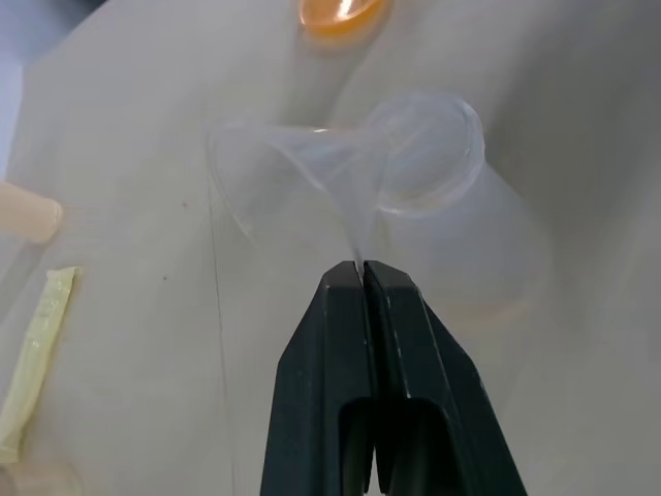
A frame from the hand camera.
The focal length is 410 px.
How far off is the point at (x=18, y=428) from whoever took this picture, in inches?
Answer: 16.0
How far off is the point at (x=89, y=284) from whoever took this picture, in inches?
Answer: 17.5
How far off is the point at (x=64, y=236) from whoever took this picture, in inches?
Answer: 20.6
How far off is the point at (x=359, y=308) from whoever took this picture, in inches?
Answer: 2.8
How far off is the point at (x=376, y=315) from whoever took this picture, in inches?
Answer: 2.8
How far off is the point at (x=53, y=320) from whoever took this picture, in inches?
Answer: 17.8
